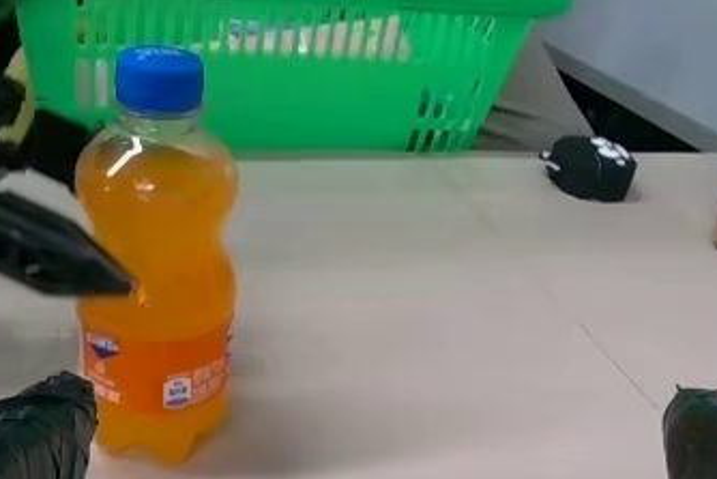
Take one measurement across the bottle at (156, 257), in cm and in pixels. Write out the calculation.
True size ≈ 15.2 cm
Endpoints: (156, 48), (156, 458)
Size in the image = 458 - 48 = 410 px
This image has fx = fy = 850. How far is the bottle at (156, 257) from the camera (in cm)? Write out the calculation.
Distance = focal length · true size / size in the image = 850 · 15.2 / 410 = 31.5 cm
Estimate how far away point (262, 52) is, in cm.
58.6
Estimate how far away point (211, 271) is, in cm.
31.0
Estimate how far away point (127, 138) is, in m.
0.287
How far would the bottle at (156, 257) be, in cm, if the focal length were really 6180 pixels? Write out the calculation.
Distance = focal length · true size / size in the image = 6180 · 15.2 / 410 = 229.1 cm
